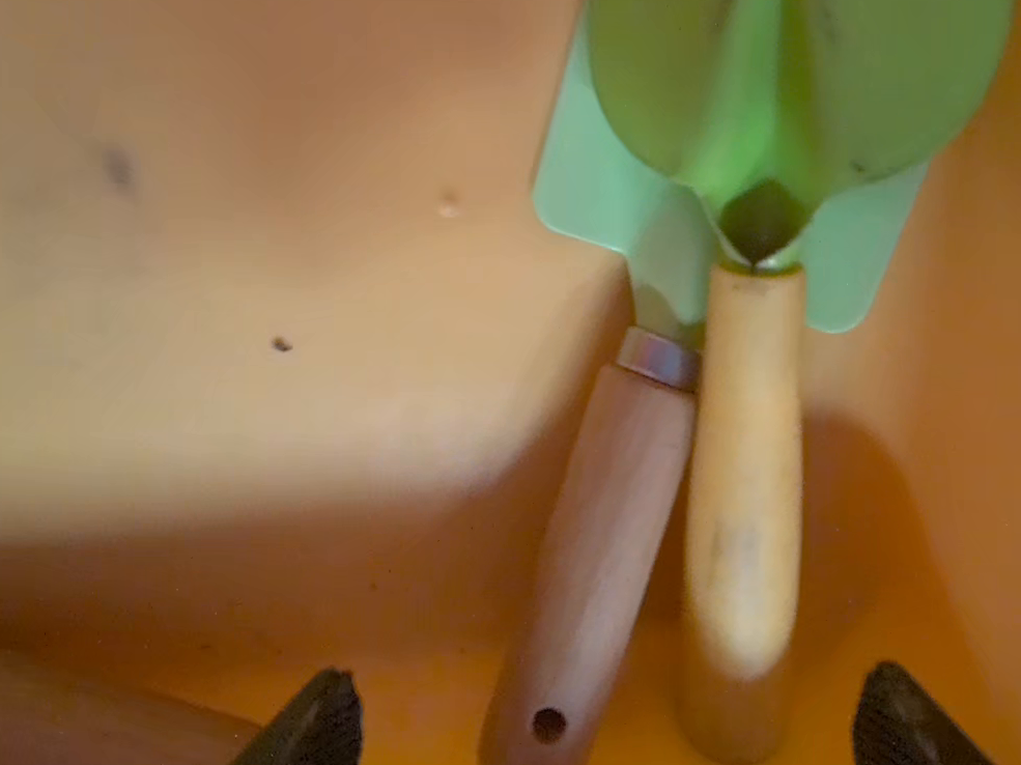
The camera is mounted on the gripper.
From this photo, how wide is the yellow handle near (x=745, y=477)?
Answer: 2.3 centimeters.
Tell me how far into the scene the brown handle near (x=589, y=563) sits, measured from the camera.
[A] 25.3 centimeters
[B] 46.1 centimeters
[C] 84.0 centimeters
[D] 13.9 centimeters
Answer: D
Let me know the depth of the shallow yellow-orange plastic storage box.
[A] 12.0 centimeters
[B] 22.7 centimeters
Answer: A
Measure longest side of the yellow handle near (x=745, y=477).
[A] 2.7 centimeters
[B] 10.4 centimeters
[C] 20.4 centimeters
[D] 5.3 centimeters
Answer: B
